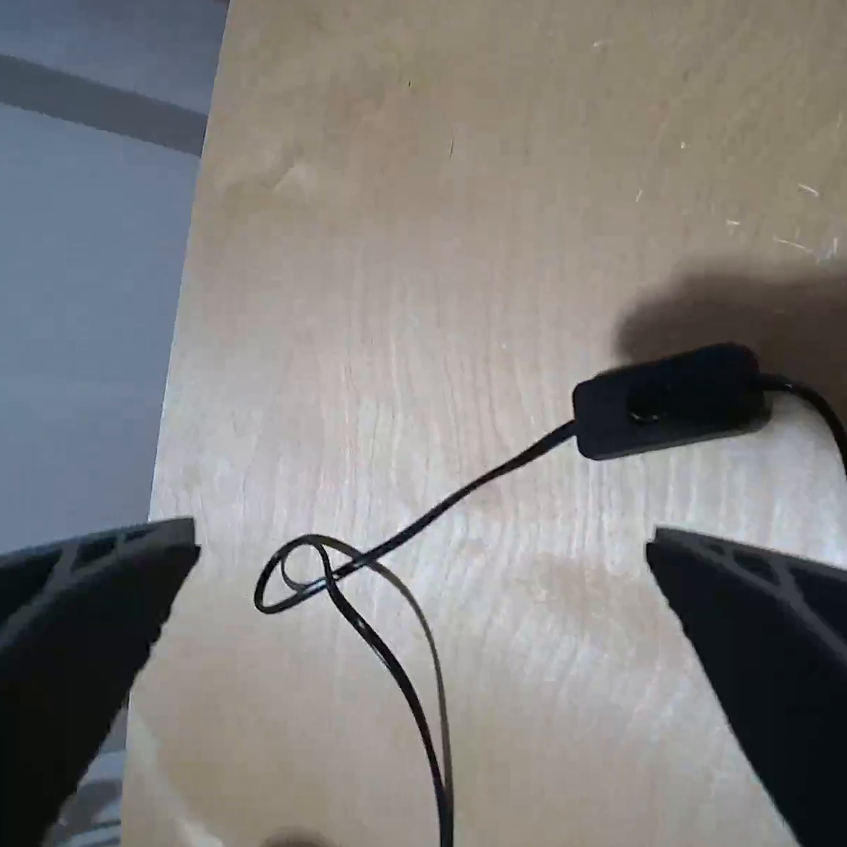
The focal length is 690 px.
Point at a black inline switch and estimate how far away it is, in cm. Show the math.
Position in the image: (699, 395)
Edges: (575, 419), (760, 382)
Apparent size = sqrt((760 - 575)^2 + (419 - 382)^2) = 189 px
True size ≈ 5.9 cm
Depth = focal length * true size / apparent size = 690 * 5.9 / 189 = 21.5 cm
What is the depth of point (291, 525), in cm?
37.0
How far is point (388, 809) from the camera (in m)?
0.294
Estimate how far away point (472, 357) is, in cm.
28.4
